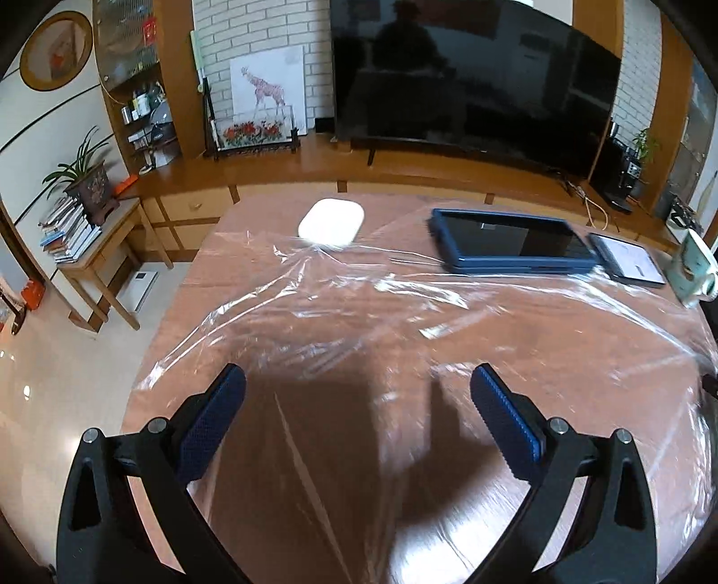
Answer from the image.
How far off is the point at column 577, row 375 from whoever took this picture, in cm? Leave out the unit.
13.7
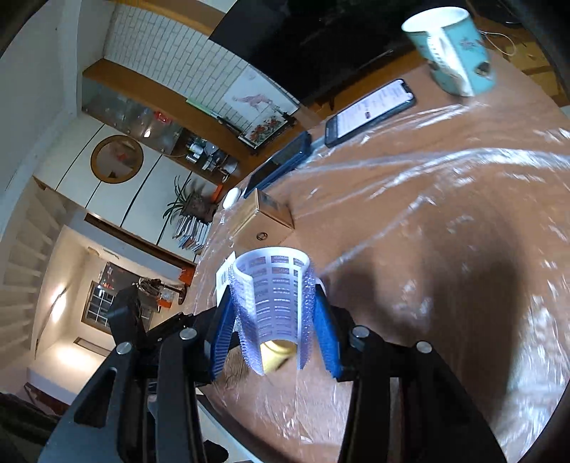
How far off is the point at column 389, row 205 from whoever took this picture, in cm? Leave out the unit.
16.8
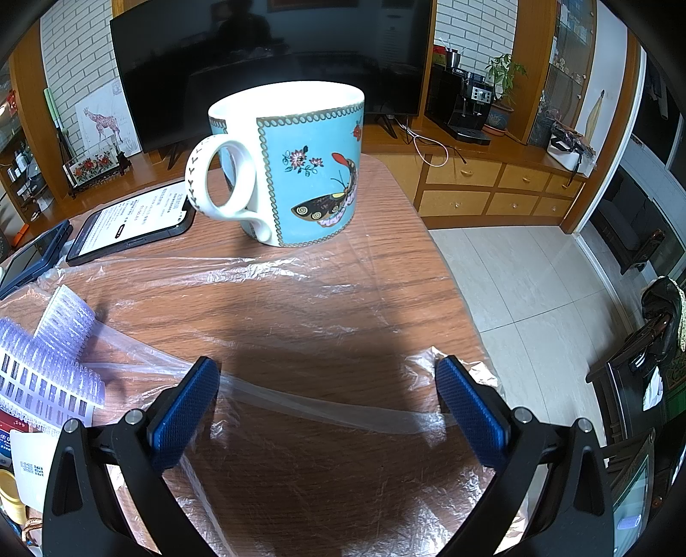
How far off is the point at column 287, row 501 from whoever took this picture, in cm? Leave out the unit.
8.0
